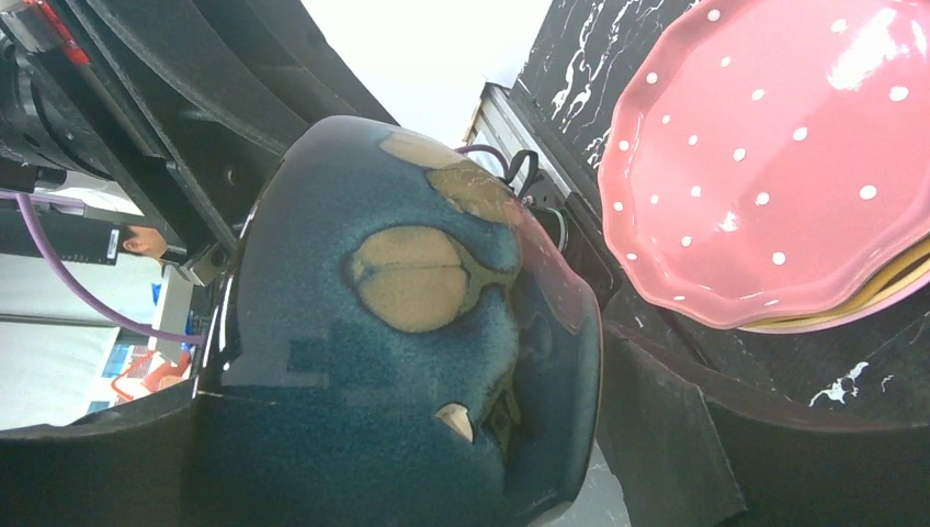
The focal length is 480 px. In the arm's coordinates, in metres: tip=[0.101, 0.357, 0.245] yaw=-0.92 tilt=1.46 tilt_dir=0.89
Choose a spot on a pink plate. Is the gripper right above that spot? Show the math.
Pink plate: pixel (763, 176)
Where the gripper would land: (854, 381)
Offset right in the image ~ 0.016 m (measured in the arm's xy plane; from this camera angle, the point appears left of the landing spot)
Offset up in the image ~ 0.101 m
Image right, in the arm's axes = (cos(yaw), sin(yaw)) = (cos(-0.92), sin(-0.92)) = (0.606, -0.796)
Image up, in the arm's axes = (-sin(yaw), cos(yaw)) = (0.796, 0.606)
Move = offset right * image right + offset up * image up = 0.016 * (0.606, -0.796) + 0.101 * (0.796, 0.606) = (0.090, 0.048) m
Goal = tip + move = (0.101, 0.357) + (0.090, 0.048) = (0.191, 0.405) m
Distance to move = sqrt(0.090**2 + 0.048**2) = 0.102 m
Lined up (within 0.02 m)? 0.102 >= 0.02, so no
